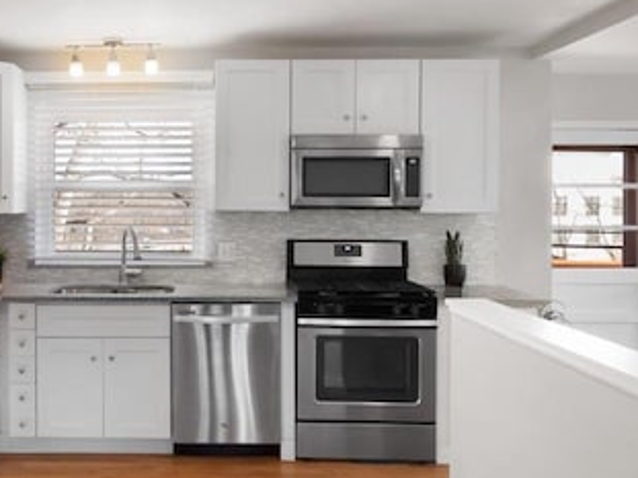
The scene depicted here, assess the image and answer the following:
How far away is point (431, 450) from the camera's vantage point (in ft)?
12.9

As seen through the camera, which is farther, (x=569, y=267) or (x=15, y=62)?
(x=569, y=267)

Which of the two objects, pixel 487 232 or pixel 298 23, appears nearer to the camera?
pixel 298 23

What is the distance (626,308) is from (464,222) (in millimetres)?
1553

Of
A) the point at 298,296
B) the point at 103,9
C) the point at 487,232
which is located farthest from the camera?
the point at 487,232

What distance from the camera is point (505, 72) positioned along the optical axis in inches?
179

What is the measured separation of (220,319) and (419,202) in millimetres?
1397

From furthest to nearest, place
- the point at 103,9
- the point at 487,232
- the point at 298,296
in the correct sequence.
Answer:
the point at 487,232
the point at 298,296
the point at 103,9

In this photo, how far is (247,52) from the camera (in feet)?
13.9

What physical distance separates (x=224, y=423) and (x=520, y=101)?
2778 millimetres

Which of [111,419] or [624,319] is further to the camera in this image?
[624,319]

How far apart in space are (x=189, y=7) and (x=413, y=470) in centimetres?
275

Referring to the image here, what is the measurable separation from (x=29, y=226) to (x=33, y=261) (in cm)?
23

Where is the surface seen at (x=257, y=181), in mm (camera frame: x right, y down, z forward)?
(-390, -356, 4050)

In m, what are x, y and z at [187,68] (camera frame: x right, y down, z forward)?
(-0.87, -1.13, 4.25)

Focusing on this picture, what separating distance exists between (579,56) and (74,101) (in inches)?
125

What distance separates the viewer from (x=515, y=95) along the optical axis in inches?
180

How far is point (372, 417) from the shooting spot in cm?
387

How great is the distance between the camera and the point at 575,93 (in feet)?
16.7

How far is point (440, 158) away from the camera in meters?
4.19

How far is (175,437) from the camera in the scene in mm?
3749

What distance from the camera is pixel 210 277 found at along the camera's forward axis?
4328 millimetres

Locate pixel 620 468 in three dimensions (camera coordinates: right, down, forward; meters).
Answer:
(0.60, 0.46, 1.51)
